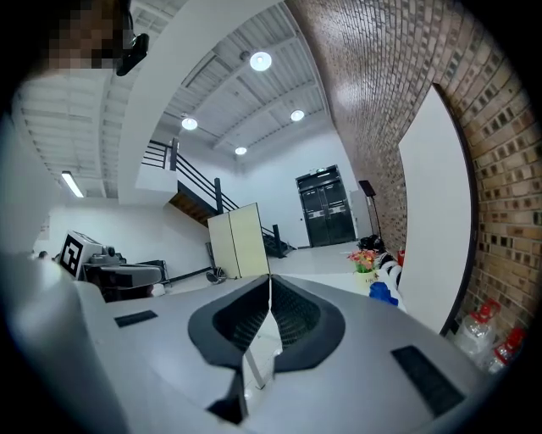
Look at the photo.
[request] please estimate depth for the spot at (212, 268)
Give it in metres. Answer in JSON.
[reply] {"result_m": 4.514}
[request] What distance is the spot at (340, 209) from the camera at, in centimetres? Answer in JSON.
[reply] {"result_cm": 491.4}
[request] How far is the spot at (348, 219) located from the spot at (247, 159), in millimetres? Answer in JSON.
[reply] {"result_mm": 6143}
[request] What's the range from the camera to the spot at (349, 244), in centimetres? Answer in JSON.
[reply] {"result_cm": 430.1}
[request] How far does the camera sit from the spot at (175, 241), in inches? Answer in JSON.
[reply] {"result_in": 144.4}
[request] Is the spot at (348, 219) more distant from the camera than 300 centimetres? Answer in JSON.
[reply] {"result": true}
